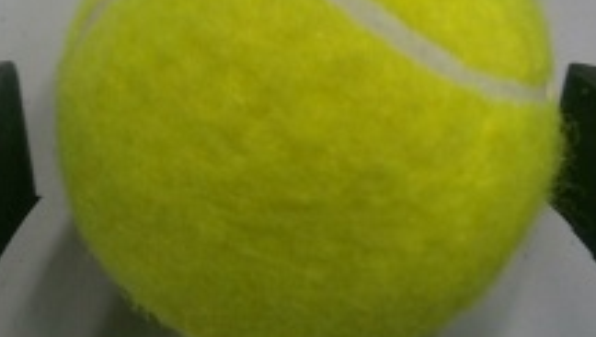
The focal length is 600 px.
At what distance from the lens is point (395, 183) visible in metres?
0.067

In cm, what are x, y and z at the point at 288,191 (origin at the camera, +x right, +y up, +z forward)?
(-0.1, -0.2, 6.6)

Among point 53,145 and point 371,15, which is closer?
point 371,15

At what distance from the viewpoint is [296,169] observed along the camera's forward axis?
6.5 centimetres

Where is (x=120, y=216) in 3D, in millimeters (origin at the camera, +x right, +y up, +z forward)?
(-22, -6, 72)

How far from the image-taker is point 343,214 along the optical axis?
0.067 m

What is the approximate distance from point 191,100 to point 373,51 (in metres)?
0.020

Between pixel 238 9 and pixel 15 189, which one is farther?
pixel 15 189

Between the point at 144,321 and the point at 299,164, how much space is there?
0.199ft

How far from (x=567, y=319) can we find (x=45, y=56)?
11.7 cm

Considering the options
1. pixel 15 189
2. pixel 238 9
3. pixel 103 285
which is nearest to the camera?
pixel 238 9

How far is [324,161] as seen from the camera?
6.5 centimetres

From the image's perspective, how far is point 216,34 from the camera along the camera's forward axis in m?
0.061

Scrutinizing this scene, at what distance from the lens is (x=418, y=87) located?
0.066 metres

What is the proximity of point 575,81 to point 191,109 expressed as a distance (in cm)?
6.2

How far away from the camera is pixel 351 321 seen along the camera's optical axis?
0.074m

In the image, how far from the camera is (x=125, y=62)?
0.212 ft

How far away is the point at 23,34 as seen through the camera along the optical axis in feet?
0.387

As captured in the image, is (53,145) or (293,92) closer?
(293,92)

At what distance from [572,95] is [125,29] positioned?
0.068 metres

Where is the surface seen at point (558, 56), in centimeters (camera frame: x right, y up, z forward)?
(5.9, 2.6, 13.9)

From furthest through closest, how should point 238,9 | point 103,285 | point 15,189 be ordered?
point 103,285 → point 15,189 → point 238,9

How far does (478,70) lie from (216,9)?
3.1cm
